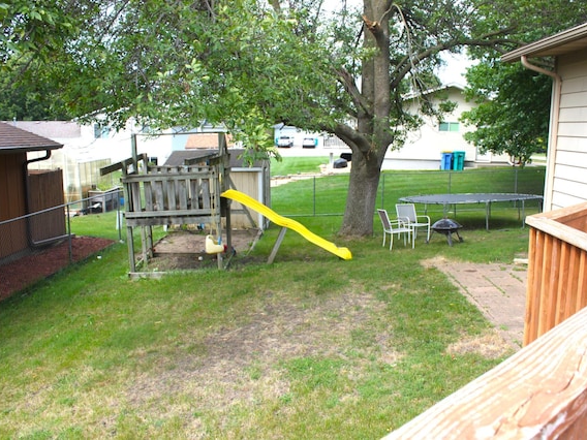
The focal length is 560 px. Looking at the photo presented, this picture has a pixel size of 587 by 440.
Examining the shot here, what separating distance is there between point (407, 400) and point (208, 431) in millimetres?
1783

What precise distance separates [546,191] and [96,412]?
23.7 feet

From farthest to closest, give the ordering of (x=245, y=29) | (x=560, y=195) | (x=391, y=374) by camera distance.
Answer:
(x=560, y=195) → (x=245, y=29) → (x=391, y=374)

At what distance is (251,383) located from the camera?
5.73 m

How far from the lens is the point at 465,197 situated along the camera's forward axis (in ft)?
53.2

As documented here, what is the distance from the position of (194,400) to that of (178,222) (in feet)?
17.4

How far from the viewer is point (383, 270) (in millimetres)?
10146

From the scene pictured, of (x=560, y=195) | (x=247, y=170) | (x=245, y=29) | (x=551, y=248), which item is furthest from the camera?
(x=247, y=170)

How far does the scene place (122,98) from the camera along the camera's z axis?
7555 millimetres

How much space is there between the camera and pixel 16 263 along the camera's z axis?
11621 mm

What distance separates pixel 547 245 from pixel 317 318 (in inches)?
185

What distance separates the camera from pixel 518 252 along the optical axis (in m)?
11.0

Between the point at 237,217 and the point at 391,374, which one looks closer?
the point at 391,374

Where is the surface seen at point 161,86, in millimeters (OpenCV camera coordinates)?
(-1612, -1638, 6879)

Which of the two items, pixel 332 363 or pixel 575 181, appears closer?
pixel 332 363

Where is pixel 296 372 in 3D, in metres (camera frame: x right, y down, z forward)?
(0.03, 1.61, 5.89)

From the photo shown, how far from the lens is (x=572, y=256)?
2.88 m

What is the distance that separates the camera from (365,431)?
15.1 ft

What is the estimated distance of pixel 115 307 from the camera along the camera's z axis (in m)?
8.76

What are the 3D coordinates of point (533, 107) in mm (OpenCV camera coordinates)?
(7425, -3465, 17175)

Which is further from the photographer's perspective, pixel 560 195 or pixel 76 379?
pixel 560 195

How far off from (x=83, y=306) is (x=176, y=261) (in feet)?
10.3

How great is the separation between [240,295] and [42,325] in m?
2.89
